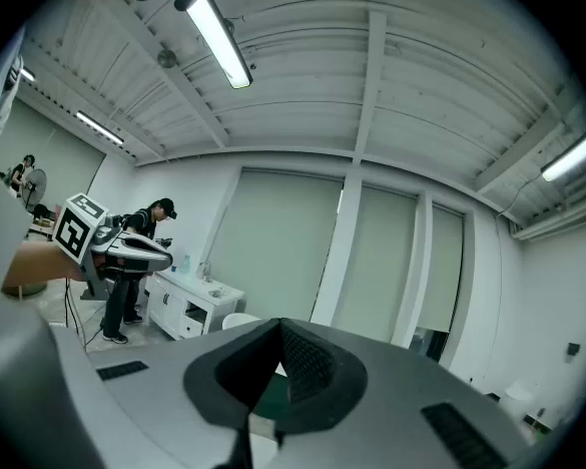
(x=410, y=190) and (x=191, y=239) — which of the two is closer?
(x=410, y=190)

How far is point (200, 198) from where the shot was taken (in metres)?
2.04

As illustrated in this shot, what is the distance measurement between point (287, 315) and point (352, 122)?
7.420 feet

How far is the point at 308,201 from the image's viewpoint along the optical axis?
6.284ft

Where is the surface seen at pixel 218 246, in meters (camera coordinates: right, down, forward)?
(-1.017, 0.151, 1.936)

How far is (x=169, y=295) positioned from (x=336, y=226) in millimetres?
1911

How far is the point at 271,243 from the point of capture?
6.030 feet

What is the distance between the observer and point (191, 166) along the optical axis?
2309 mm

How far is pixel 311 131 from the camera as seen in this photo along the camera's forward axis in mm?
1684

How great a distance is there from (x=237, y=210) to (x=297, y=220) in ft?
2.80

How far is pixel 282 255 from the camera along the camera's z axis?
177.7cm

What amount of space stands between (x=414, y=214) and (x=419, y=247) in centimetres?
44.9

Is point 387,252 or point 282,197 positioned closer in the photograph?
point 387,252

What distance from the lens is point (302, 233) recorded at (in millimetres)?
1815

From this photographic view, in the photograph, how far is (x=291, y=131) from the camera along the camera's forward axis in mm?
1740

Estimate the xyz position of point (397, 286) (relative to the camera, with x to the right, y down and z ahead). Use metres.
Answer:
(1.187, 0.565, 1.481)

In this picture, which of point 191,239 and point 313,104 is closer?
point 313,104

